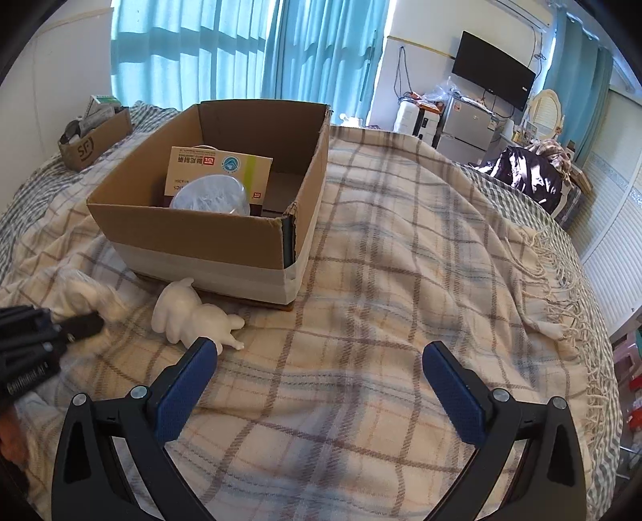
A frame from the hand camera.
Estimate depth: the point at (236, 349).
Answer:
Around 17.6 centimeters.
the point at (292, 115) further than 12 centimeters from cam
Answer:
yes
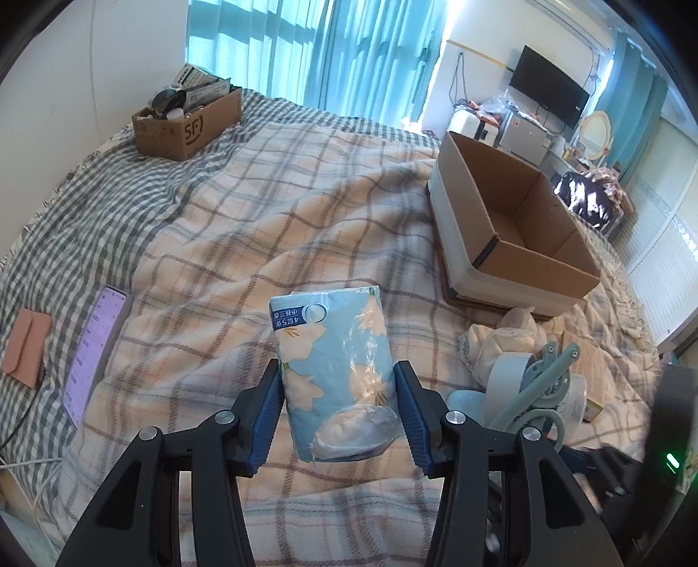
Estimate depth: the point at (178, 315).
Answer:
Around 19.8 centimeters.
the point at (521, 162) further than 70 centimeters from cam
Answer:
no
